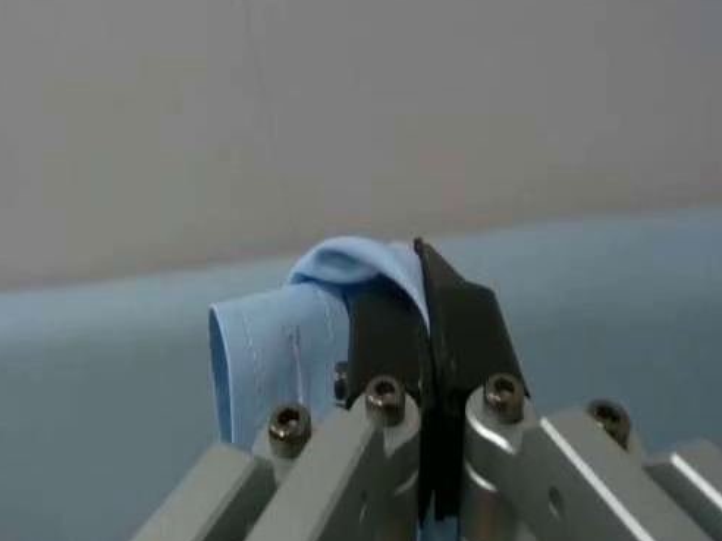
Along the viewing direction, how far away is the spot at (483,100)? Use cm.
It's about 53.5 centimeters away.
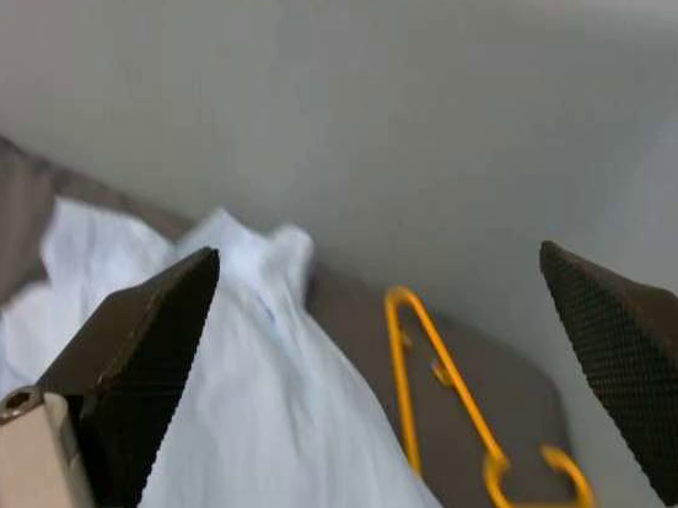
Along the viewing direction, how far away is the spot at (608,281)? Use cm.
It's about 9.5 centimeters away.
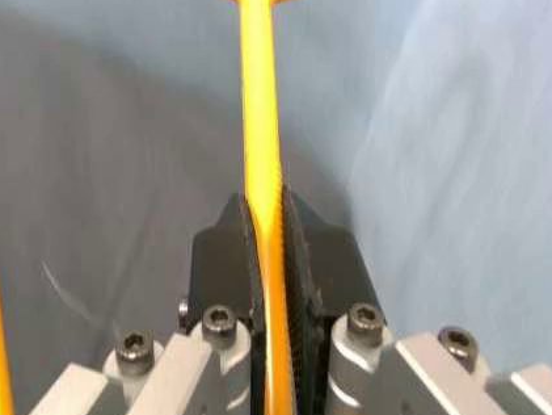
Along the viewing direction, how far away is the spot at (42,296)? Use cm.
It's about 24.9 centimeters away.
